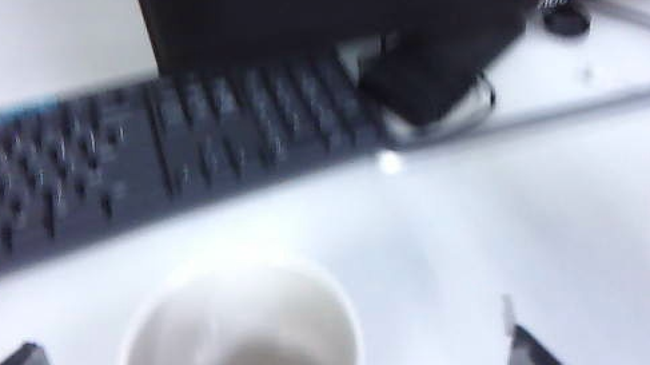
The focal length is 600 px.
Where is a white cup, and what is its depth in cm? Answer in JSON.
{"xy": [240, 357], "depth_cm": 28.2}
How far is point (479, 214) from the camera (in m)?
0.397
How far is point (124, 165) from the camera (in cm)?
39.5
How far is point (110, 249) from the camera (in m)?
0.379
